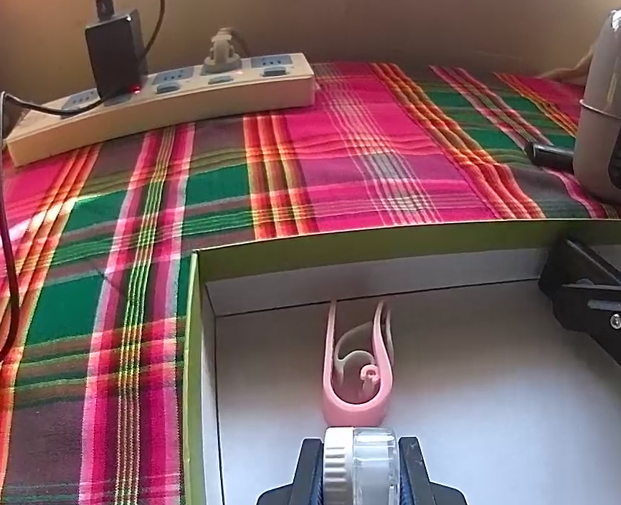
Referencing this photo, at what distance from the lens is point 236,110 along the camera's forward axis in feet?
1.057

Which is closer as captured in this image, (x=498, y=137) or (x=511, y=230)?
(x=511, y=230)

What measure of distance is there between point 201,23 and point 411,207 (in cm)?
34.7

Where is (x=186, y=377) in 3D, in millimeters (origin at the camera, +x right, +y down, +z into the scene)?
(-33, 32, 111)

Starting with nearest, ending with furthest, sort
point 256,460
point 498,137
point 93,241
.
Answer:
point 256,460 → point 93,241 → point 498,137

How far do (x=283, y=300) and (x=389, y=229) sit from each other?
4.9cm

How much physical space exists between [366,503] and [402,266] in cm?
9.3

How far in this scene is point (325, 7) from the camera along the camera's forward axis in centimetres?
42.9

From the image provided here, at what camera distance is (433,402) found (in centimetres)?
13.9

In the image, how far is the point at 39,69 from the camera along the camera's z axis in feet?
1.348

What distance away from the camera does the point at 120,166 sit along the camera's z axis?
0.278 metres

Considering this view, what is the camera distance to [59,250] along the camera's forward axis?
21.3 centimetres

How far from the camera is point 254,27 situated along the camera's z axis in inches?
17.11

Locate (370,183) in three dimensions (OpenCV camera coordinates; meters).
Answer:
(0.032, -0.039, 0.242)

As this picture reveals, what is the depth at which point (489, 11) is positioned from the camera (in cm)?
43.1

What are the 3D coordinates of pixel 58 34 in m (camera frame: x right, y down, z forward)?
(-0.283, -0.257, 0.395)

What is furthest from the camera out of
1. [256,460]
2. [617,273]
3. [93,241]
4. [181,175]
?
[181,175]

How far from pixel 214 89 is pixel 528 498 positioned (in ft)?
1.029

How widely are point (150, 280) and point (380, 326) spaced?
10.8 cm

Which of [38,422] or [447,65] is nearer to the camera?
[38,422]

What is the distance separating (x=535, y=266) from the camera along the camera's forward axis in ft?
0.577

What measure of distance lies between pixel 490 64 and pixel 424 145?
0.922 ft

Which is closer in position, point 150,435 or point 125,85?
point 150,435
